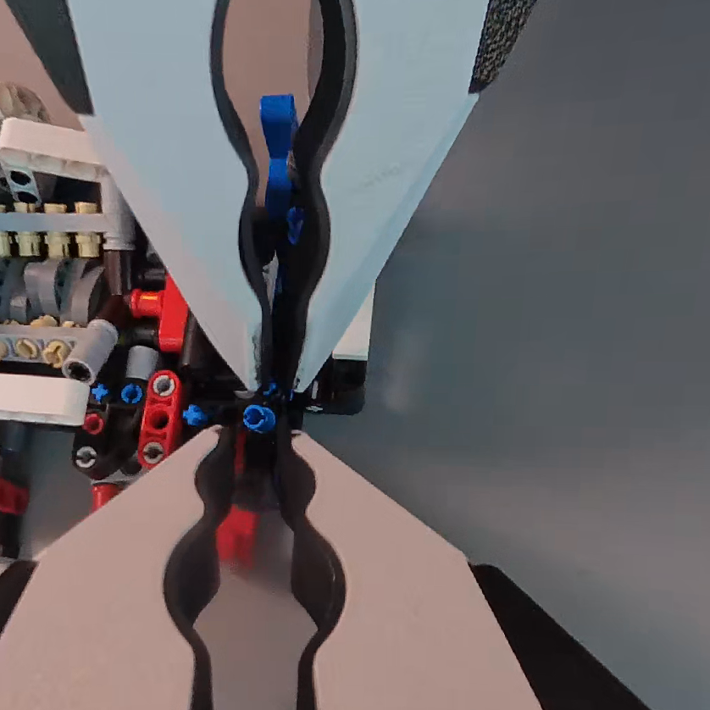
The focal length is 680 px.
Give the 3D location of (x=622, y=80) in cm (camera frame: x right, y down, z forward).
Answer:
(6.7, -6.8, 21.3)

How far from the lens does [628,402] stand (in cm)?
17.6

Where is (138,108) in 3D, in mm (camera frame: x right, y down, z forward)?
(-33, -35, 106)

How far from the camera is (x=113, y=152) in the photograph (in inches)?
4.30

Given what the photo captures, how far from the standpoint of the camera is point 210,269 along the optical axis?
0.122m

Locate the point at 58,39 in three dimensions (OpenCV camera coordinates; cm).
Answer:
(-4.2, -4.2, 10.0)

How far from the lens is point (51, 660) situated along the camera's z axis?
70mm

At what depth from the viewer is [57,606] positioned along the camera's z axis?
0.078m

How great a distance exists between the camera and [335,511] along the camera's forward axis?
0.105 m

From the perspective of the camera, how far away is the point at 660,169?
0.201m

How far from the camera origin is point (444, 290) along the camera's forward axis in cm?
19.1

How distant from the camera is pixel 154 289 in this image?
0.171 m
